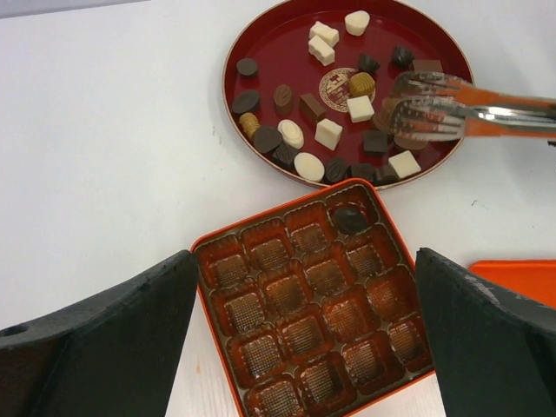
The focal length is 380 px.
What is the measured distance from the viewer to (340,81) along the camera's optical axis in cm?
46.6

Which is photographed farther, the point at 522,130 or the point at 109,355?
the point at 522,130

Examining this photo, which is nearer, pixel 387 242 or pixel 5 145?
pixel 387 242

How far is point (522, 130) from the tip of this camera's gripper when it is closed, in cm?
22.3

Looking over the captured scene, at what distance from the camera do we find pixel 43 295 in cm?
38.8

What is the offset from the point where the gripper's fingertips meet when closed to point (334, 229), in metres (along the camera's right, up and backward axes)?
(0.045, -0.002, -0.221)

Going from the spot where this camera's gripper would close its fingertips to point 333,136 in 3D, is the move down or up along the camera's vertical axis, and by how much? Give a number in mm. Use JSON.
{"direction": "up", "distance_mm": 99}

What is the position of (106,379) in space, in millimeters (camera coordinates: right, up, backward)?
(-37, -38, -85)

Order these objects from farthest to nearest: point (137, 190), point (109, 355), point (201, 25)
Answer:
point (201, 25), point (137, 190), point (109, 355)

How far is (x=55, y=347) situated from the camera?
0.069 m

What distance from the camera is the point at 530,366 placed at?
0.068 metres

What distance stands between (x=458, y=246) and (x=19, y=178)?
48.7 cm

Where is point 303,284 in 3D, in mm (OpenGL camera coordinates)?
(26, -74, -366)

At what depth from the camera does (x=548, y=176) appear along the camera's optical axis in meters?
0.406

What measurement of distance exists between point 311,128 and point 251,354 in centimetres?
25.5

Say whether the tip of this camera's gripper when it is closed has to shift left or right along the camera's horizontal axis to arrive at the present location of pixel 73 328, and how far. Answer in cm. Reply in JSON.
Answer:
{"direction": "left", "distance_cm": 5.2}

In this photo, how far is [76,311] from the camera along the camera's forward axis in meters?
0.091

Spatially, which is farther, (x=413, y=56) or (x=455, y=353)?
(x=413, y=56)

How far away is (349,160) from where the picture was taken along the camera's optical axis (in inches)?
16.48

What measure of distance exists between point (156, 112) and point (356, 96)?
243 mm

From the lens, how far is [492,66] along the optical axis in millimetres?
472

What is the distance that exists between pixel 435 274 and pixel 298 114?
0.357m

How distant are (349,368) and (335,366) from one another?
13 millimetres

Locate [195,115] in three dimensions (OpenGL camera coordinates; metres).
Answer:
(-0.099, 0.113, -0.464)

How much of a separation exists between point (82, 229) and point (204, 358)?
0.190 m

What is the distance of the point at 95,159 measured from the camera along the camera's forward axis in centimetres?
44.6

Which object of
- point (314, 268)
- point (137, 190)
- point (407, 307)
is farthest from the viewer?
point (137, 190)
